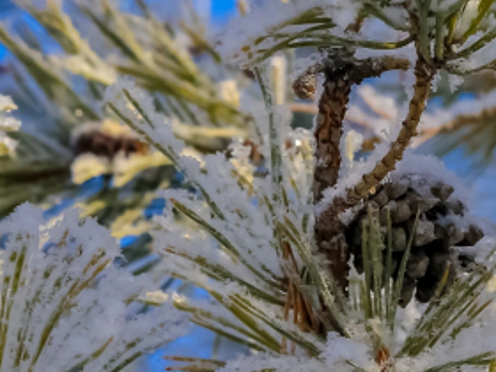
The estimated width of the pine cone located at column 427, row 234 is 4.0 centimetres.
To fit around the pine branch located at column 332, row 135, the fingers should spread 0.8 centimetres.
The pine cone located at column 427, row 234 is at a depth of 37.0 centimetres.
